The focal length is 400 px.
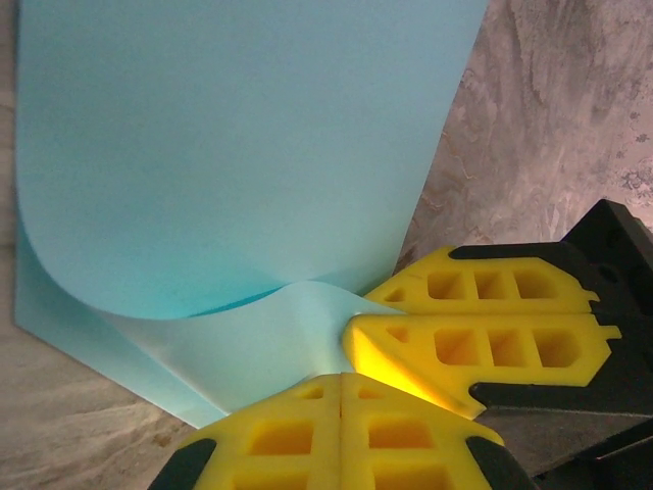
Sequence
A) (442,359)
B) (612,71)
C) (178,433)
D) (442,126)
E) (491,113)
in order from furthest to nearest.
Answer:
(612,71) → (491,113) → (442,126) → (442,359) → (178,433)

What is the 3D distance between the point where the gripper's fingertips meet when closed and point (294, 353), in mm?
16

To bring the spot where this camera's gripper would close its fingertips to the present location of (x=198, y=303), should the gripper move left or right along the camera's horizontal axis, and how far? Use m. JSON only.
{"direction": "left", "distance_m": 0.027}

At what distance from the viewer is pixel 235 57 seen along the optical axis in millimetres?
67

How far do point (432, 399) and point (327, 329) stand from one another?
32 mm

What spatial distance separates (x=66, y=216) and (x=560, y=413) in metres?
0.100

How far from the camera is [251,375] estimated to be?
9.1cm

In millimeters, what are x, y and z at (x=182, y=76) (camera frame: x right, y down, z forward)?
(-23, -26, 62)

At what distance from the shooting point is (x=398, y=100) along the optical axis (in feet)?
0.351

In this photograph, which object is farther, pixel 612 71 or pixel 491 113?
pixel 612 71

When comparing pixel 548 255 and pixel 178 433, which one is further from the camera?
pixel 548 255

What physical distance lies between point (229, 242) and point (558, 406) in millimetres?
78

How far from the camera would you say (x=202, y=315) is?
0.078 m

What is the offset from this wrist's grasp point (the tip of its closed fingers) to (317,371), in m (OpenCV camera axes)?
(-0.005, -0.002, 0.013)

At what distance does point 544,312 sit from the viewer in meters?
0.104

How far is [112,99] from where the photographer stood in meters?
0.055

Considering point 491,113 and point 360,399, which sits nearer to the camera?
point 360,399

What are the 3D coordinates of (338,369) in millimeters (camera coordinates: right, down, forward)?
(2, 34, 109)

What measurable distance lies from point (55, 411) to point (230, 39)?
0.217ft

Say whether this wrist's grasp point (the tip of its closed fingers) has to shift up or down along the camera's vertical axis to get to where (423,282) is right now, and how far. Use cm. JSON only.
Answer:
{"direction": "up", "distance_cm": 2.5}

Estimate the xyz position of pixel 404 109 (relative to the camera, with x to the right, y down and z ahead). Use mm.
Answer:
(20, -38, 111)

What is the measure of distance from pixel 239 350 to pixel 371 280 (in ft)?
0.168

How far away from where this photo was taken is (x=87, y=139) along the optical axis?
5.4 centimetres

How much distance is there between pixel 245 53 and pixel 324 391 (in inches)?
2.55

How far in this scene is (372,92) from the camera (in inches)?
3.85

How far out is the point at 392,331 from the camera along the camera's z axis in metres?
0.104

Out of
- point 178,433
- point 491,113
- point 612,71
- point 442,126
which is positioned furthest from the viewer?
point 612,71
